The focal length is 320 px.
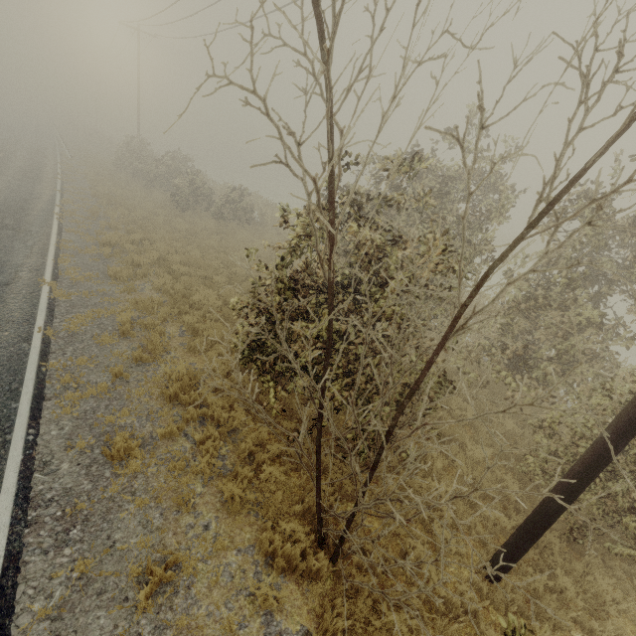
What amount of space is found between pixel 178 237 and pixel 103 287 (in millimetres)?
7198

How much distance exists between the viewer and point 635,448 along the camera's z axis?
210 inches

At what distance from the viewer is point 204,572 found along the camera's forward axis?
4684mm

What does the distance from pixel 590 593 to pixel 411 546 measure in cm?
320

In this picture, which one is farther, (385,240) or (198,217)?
(198,217)

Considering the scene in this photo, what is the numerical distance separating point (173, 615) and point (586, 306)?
32.8 ft

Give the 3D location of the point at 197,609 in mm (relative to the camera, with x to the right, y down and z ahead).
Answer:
(-1636, 3952, 4309)

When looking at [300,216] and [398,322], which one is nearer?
[398,322]

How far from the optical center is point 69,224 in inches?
631

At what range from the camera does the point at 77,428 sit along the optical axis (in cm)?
628

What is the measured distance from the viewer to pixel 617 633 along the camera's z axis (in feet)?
16.6

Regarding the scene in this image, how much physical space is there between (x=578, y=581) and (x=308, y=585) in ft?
16.9

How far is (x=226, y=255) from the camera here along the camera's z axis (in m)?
15.4

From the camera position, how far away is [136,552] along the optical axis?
473cm

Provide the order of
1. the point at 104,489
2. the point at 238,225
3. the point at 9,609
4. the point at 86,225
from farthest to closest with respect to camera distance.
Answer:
the point at 238,225
the point at 86,225
the point at 104,489
the point at 9,609

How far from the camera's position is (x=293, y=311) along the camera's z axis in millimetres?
6398

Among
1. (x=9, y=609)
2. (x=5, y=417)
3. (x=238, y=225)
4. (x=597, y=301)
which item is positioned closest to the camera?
(x=9, y=609)

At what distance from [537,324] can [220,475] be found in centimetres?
883

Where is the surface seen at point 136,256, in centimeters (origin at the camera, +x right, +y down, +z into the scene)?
(-771, -260, 1352)

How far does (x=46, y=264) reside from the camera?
1152 centimetres

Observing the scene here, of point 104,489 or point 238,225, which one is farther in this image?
point 238,225

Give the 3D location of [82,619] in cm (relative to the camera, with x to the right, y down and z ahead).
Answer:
(-296, 379, 400)
